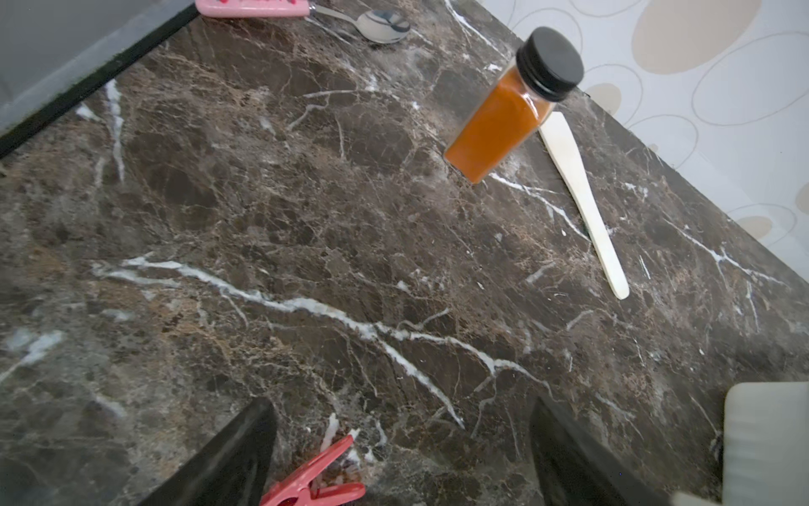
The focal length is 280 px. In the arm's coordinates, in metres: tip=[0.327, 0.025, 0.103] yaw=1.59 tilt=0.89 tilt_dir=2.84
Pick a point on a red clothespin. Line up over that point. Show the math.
Red clothespin: at (293, 489)
Where the gripper would land: (346, 390)
Error right in the picture ≈ -0.027 m
Error up in the picture ≈ -0.041 m
Picture right, in the arm's axes = (cos(yaw), sin(yaw)) = (cos(1.59), sin(1.59)) = (-0.019, 1.000)
Picture up, in the arm's axes = (-sin(yaw), cos(yaw)) = (-1.000, -0.019)
Move = error right * picture right + error up * picture up = -0.027 * (-0.019, 1.000) + (-0.041) * (-1.000, -0.019) = (0.042, -0.026) m
New position = tip + move = (0.327, 0.025) + (0.042, -0.026) = (0.369, -0.001) m
Distance to move = sqrt(0.042^2 + (-0.026)^2) = 0.049 m
Lined up to begin with (within 0.02 m)? 0.049 >= 0.02, so no
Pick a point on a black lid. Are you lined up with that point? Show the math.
Black lid: at (549, 60)
Where the gripper would land: (346, 390)
Error right in the picture ≈ 0.089 m
Error up in the picture ≈ 0.174 m
Picture right, in the arm's axes = (cos(yaw), sin(yaw)) = (cos(1.59), sin(1.59)) = (-0.019, 1.000)
Picture up, in the arm's axes = (-sin(yaw), cos(yaw)) = (-1.000, -0.019)
Move = error right * picture right + error up * picture up = 0.089 * (-0.019, 1.000) + 0.174 * (-1.000, -0.019) = (-0.176, 0.086) m
New position = tip + move = (0.327, 0.025) + (-0.176, 0.086) = (0.151, 0.111) m
Distance to move = sqrt((-0.176)^2 + 0.086^2) = 0.196 m
Lined up (within 0.02 m)? 0.196 >= 0.02, so no
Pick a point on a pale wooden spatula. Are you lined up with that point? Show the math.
Pale wooden spatula: at (554, 130)
Where the gripper would land: (346, 390)
Error right in the picture ≈ 0.223 m
Error up in the picture ≈ 0.250 m
Picture right, in the arm's axes = (cos(yaw), sin(yaw)) = (cos(1.59), sin(1.59)) = (-0.019, 1.000)
Picture up, in the arm's axes = (-sin(yaw), cos(yaw)) = (-1.000, -0.019)
Move = error right * picture right + error up * picture up = 0.223 * (-0.019, 1.000) + 0.250 * (-1.000, -0.019) = (-0.254, 0.218) m
New position = tip + move = (0.327, 0.025) + (-0.254, 0.218) = (0.073, 0.243) m
Distance to move = sqrt((-0.254)^2 + 0.218^2) = 0.335 m
Lined up (within 0.02 m)? 0.335 >= 0.02, so no
